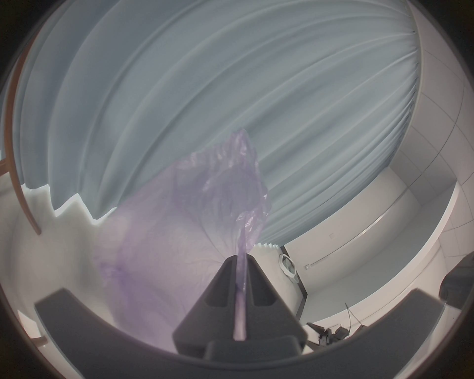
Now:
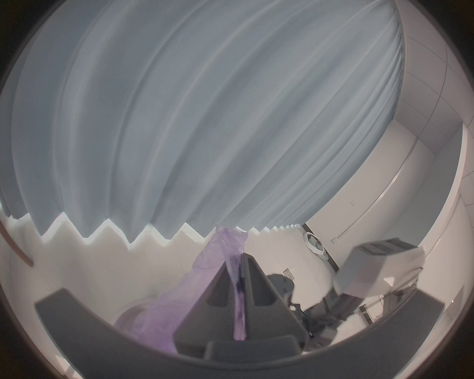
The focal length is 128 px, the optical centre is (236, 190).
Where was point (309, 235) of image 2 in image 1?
[284, 257]
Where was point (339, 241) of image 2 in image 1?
[312, 269]
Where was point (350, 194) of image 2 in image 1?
[330, 227]
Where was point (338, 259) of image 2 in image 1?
[308, 285]
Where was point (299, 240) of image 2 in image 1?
[273, 261]
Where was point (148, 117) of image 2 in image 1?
[173, 155]
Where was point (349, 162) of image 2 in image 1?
[332, 200]
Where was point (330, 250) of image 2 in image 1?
[301, 275]
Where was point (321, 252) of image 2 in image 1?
[293, 275]
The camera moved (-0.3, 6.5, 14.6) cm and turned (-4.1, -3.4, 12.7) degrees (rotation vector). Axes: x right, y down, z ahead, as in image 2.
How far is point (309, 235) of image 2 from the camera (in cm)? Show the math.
Same point in image 1: (284, 257)
Lens distortion: too large to triangulate
Depth by eye ~ 185.9 cm
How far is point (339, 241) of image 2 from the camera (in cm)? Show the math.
Same point in image 1: (312, 269)
Lens distortion: too large to triangulate
Depth by eye ~ 165.5 cm
